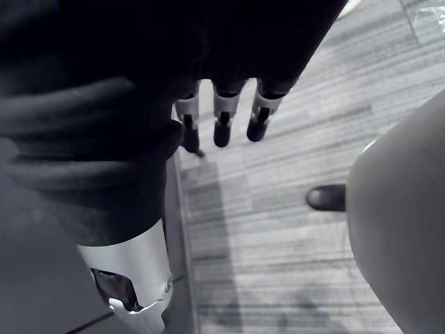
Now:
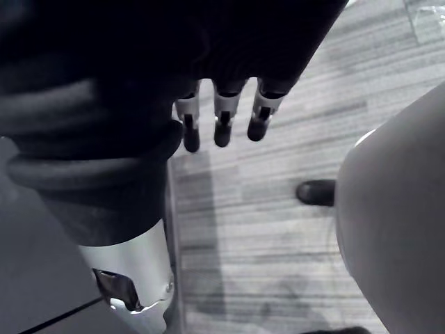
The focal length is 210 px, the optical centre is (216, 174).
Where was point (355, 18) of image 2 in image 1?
[353, 25]
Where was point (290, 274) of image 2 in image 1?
[306, 282]
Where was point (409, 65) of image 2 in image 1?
[412, 66]
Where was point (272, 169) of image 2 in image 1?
[281, 176]
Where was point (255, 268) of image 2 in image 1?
[269, 278]
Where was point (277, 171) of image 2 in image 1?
[285, 178]
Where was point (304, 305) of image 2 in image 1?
[322, 314]
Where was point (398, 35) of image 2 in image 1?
[398, 37]
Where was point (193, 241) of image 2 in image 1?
[206, 251]
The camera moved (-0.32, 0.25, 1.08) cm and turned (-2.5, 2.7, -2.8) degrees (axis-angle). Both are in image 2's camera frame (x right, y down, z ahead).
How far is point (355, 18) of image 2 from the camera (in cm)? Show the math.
Same point in image 1: (353, 25)
Lens distortion: small
With the camera's turn undone = (353, 25) rotated by (2.5, -2.7, 2.8) degrees = (351, 22)
Disparity in x = 351 - 355 = -4 px, too small to triangulate
Depth by eye: about 53.7 cm
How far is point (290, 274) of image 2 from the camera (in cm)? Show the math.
Same point in image 1: (306, 282)
Lens distortion: small
With the camera's turn undone = (306, 282) rotated by (2.5, -2.7, 2.8) degrees = (288, 273)
Disparity in x = 288 - 290 = -2 px, too small to triangulate
Depth by eye: about 52.9 cm
